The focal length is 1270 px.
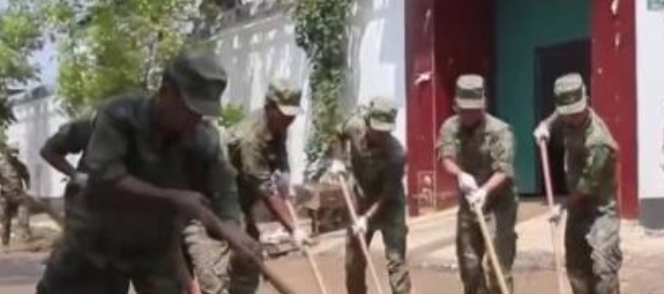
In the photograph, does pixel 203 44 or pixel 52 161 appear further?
pixel 203 44

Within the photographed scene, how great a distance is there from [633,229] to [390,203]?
555cm

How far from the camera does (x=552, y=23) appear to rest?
51.3 feet

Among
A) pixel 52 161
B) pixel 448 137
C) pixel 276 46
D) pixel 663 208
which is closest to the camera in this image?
pixel 52 161

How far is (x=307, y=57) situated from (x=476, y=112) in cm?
1106

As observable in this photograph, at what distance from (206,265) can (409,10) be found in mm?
10046

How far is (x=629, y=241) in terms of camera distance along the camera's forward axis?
1212 centimetres

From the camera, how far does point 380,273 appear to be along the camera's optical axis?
11.6 meters

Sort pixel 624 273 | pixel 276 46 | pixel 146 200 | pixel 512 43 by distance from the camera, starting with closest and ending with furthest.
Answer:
1. pixel 146 200
2. pixel 624 273
3. pixel 512 43
4. pixel 276 46

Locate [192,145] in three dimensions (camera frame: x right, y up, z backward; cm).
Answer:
(-54, 1, -496)

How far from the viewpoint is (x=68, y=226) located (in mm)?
5181

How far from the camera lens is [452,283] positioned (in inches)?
425

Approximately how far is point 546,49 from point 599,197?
8.94m

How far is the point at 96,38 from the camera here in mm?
16623

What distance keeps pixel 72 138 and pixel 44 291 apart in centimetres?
79

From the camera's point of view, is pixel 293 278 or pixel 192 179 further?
pixel 293 278

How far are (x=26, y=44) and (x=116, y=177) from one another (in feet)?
49.7

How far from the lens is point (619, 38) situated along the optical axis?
12.8m

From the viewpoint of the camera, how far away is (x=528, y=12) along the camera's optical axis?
52.6ft

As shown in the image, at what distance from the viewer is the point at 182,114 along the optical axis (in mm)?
4740

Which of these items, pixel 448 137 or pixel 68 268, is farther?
pixel 448 137

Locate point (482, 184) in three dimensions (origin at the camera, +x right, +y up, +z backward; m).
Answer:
(0.90, -0.22, -7.52)

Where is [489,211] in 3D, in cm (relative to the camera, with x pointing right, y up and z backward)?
(93, -38, -746)
